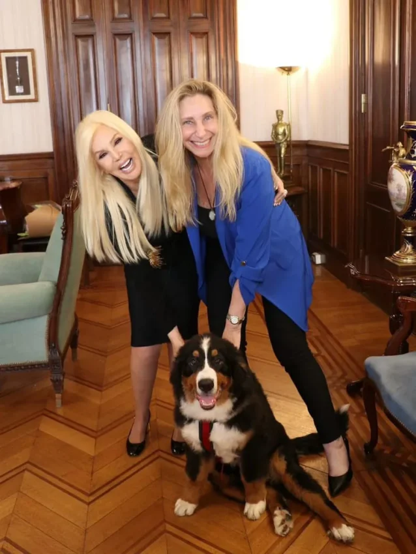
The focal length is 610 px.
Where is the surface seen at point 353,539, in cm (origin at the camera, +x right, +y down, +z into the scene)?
(42, 76, 176)

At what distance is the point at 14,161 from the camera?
18.1 ft

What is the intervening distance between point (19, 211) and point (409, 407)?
3.69 metres

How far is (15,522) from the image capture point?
1.94 m

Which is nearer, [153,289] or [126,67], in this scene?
[153,289]

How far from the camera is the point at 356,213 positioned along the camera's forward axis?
431 centimetres

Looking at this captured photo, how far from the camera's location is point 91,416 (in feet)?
8.71

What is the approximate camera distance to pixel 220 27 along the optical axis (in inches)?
207

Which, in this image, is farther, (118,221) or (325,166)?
(325,166)

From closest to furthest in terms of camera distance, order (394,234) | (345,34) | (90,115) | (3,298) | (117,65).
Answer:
(90,115)
(3,298)
(394,234)
(345,34)
(117,65)

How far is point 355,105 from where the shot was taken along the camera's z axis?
4152 mm

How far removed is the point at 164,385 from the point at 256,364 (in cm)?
50

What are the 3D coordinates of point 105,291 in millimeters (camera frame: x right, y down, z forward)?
(-784, 113, 4703)

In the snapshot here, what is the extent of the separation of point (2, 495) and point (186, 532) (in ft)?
2.22

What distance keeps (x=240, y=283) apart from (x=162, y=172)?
1.38 feet

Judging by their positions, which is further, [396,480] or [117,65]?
[117,65]

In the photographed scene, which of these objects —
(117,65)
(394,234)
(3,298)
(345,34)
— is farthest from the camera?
(117,65)

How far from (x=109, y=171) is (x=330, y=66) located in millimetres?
3341

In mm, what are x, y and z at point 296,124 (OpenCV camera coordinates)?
(799, -1377, 5535)

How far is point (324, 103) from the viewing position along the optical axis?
496 centimetres

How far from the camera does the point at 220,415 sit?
1.80m

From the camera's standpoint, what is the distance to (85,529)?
6.22ft

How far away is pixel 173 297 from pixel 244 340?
320 mm
